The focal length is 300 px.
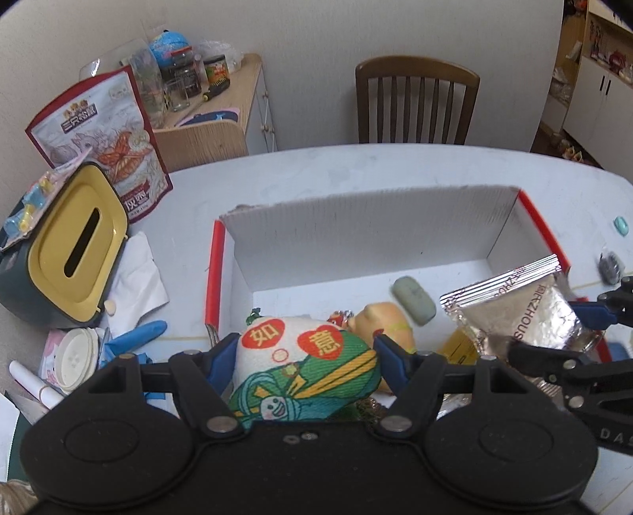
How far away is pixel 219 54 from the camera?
2.180 ft

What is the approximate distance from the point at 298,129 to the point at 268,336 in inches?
42.86

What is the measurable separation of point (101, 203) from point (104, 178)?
0.109 feet

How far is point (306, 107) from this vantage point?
0.979m

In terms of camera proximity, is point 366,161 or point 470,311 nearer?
point 470,311

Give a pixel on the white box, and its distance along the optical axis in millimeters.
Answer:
[368,238], 261 millimeters

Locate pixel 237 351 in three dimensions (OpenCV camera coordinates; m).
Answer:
(-0.034, 0.038, 0.131)

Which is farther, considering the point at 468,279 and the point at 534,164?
the point at 534,164

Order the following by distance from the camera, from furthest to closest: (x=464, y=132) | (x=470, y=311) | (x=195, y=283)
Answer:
(x=464, y=132)
(x=195, y=283)
(x=470, y=311)

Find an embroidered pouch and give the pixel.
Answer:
(305,372)

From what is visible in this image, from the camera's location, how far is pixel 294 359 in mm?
121

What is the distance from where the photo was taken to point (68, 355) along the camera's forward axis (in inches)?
9.52

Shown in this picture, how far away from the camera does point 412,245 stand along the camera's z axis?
10.76 inches

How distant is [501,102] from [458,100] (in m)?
0.319

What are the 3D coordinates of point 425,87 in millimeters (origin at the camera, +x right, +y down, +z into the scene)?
(411, -647, 844)

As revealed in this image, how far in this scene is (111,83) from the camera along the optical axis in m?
0.251

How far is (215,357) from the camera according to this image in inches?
4.47

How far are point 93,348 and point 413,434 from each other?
0.320 meters

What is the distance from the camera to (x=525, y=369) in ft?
0.412
